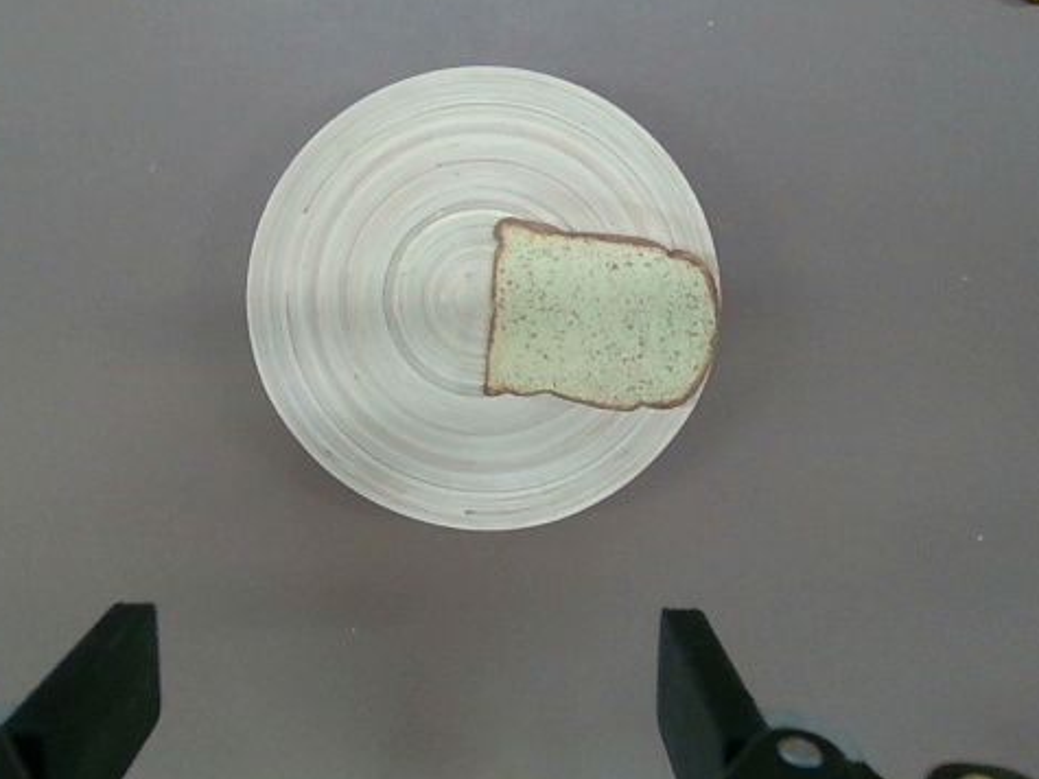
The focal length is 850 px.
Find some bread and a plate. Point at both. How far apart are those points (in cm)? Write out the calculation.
Bread: pixel (602, 322), depth: about 53.0 cm
Plate: pixel (368, 283), depth: about 55.7 cm
Gap in the image plane: about 15.1 cm
Depth gap = 55.7 - 53.0 = 2.7 cm
Straight-line distance = sqrt(gap in the image plane^2 + depth gap^2) = sqrt(15.1^2 + 2.7^2) = 15.3 cm
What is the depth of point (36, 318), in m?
0.58
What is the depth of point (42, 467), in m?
0.60
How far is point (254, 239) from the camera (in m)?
0.57
